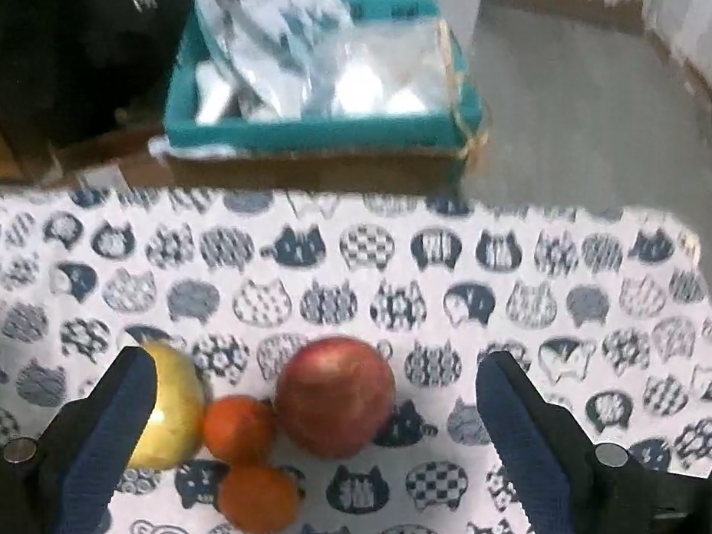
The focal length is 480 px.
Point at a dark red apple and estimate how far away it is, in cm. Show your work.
Position in the image: (337, 388)
Edge pixels: (289, 361), (379, 430)
Span in pixels = √((379 - 289)² + (430 - 361)²) = 113 px
Physical span ≈ 6.5 cm
Distance = focal length · physical span / span in pixels = 480 · 6.5 / 113 = 27.6 cm
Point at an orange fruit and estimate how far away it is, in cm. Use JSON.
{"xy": [260, 499], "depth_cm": 23.3}
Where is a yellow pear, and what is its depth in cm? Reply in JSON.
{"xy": [171, 437], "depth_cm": 24.2}
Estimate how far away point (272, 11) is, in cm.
49.6
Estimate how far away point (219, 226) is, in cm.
36.7
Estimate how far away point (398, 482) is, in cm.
27.1
